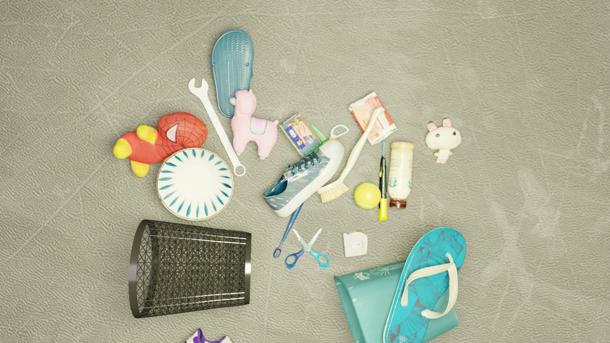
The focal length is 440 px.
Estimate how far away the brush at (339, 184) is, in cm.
105.8
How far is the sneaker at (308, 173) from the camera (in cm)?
104.1
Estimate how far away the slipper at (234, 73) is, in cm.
107.7
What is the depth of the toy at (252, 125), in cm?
105.1
